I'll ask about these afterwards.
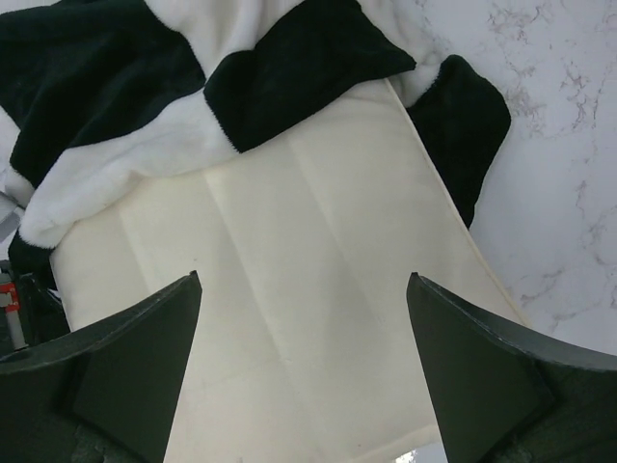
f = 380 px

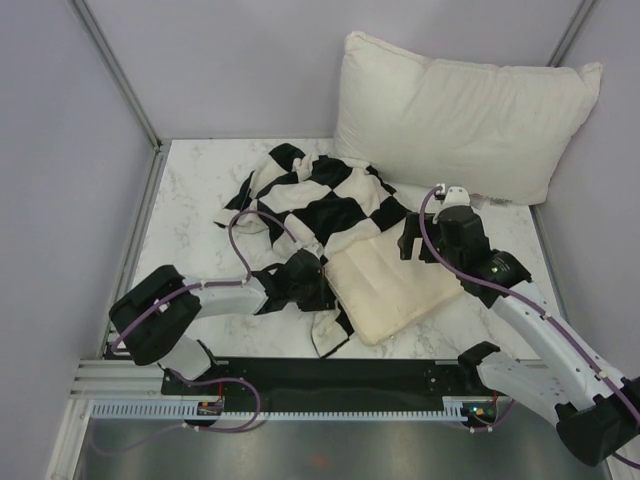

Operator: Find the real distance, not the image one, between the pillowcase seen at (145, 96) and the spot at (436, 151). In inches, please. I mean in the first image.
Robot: 8.5 inches
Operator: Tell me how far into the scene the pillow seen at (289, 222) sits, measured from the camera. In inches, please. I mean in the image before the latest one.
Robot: 9.7 inches
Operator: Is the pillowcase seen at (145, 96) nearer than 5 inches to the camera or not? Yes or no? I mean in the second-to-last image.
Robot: No
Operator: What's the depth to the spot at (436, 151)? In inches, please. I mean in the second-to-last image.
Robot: 11.3 inches
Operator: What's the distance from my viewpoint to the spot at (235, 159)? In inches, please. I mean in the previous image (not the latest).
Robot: 10.0 inches
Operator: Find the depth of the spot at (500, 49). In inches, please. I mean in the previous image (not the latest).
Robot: 12.4 inches
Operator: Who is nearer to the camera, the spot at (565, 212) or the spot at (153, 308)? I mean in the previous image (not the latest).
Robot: The spot at (153, 308)
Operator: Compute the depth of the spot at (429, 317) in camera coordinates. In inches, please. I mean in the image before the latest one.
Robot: 4.9 inches
